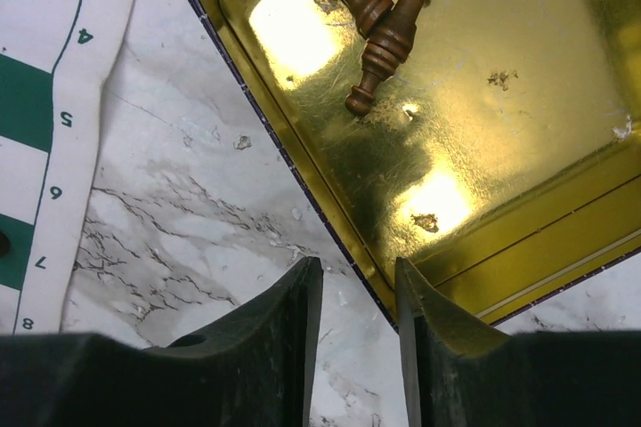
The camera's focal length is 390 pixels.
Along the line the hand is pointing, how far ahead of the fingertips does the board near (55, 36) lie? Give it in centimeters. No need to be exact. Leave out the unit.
8
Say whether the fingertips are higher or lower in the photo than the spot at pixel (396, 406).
higher
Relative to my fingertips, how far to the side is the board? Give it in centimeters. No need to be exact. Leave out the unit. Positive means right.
-13
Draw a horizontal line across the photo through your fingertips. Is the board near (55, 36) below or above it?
above
